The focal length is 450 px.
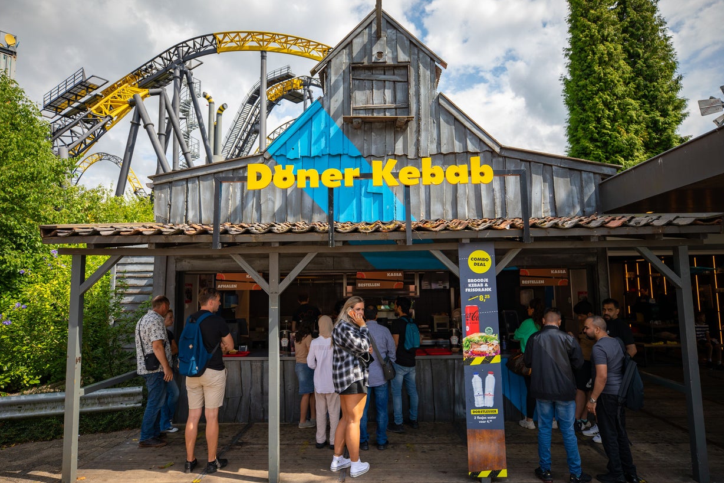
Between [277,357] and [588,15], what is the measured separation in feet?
66.0

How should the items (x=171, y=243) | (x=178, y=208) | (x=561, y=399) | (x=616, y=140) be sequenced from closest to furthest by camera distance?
(x=561, y=399), (x=171, y=243), (x=178, y=208), (x=616, y=140)

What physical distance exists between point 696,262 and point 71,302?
51.8ft

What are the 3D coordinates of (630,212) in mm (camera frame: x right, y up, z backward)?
(4766, 518, -7925)

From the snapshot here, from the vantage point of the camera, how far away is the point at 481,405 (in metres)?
5.09

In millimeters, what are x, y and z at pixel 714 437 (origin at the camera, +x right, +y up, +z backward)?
(4968, -2760, -6282)

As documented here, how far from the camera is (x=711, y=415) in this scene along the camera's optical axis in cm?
736

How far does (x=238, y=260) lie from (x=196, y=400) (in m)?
1.69

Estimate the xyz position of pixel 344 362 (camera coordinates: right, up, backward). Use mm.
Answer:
(-189, -1314, -4875)

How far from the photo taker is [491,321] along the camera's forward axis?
520cm

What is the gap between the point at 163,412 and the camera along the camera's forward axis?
655 cm

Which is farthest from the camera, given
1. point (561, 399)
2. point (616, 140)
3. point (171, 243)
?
point (616, 140)

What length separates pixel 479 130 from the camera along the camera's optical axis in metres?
8.20

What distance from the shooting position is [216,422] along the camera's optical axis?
205 inches

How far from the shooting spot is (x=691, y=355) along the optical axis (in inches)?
198

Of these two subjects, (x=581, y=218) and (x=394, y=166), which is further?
(x=394, y=166)

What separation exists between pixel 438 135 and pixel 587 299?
4.06m

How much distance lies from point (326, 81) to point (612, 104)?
1452cm

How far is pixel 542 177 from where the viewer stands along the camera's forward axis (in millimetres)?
8094

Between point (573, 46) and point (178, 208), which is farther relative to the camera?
point (573, 46)

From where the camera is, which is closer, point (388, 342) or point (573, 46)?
point (388, 342)

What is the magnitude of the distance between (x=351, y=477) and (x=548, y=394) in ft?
7.81

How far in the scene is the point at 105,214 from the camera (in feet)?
55.1
